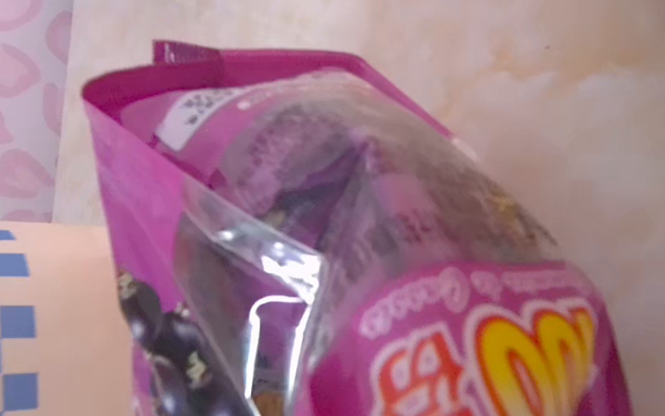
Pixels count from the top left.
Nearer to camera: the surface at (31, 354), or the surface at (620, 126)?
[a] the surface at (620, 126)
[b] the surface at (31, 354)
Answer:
[a]
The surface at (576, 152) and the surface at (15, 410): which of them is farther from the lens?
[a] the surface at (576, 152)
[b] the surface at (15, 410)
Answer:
[b]
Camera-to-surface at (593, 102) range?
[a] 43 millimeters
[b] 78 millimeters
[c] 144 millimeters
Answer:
[c]
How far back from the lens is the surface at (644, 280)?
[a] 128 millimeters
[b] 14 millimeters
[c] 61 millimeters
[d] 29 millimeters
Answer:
[a]
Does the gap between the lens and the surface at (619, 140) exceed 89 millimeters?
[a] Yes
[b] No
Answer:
[a]
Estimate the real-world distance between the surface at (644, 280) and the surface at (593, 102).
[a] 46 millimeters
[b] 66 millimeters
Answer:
[a]
